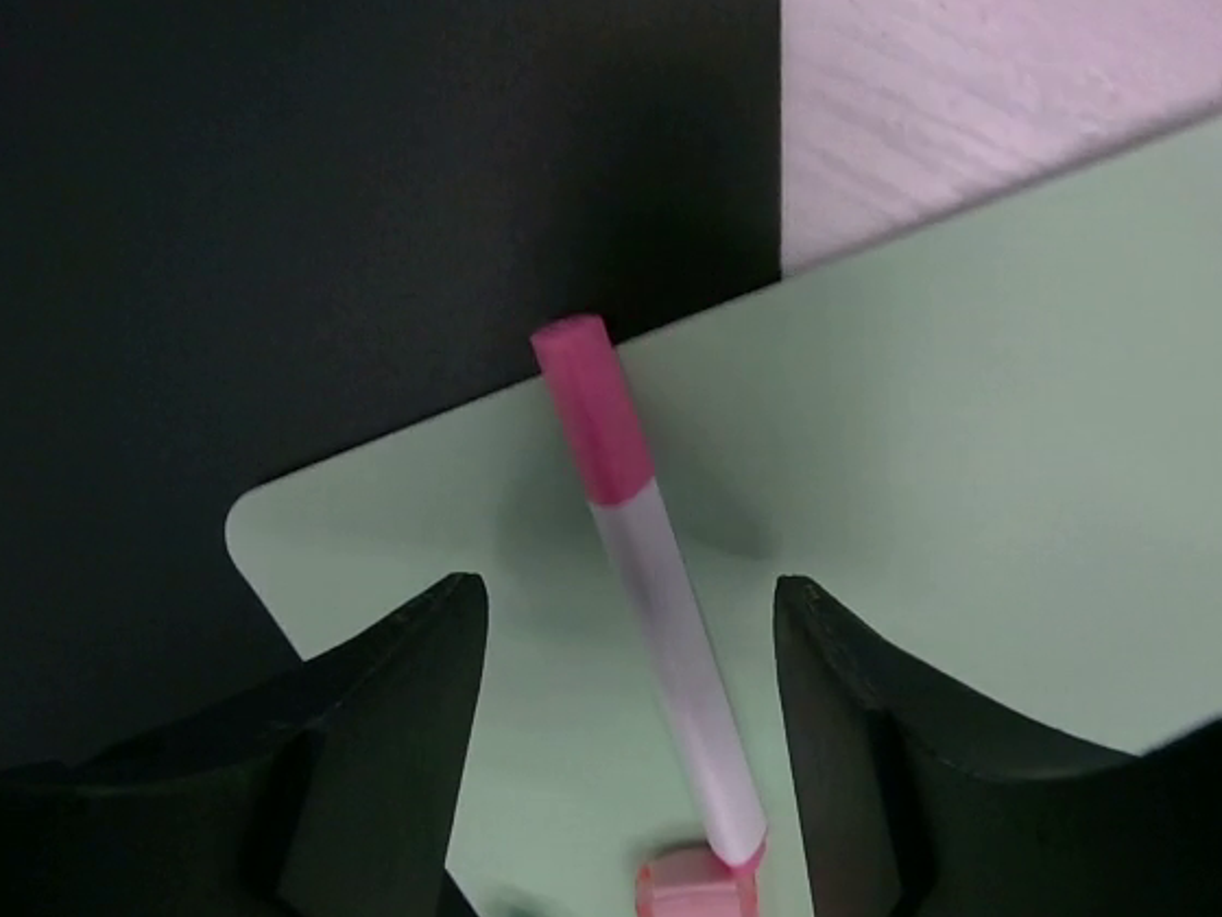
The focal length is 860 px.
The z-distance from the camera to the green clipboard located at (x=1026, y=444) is 0.15 m.
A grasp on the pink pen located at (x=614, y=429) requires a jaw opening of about 0.01 m.
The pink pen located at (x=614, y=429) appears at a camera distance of 0.14 m.
